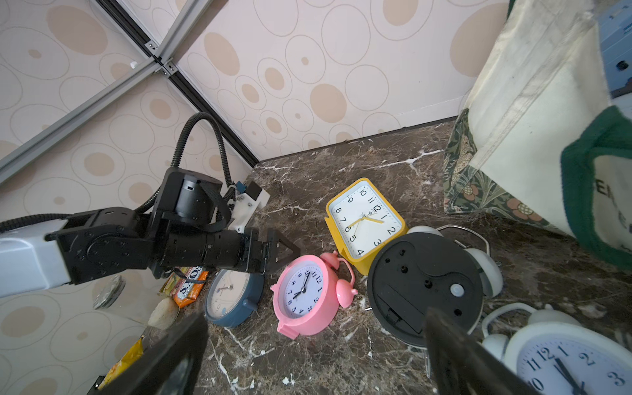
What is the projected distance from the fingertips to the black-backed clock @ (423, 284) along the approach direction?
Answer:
about 0.115 m
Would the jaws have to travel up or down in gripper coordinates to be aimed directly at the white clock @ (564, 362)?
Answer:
down
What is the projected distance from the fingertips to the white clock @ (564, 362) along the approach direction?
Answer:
about 0.040 m
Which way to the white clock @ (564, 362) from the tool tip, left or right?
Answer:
right
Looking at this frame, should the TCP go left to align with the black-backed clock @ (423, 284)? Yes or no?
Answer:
no
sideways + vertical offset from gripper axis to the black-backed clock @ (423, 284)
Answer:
0.118 m right and 0.102 m down
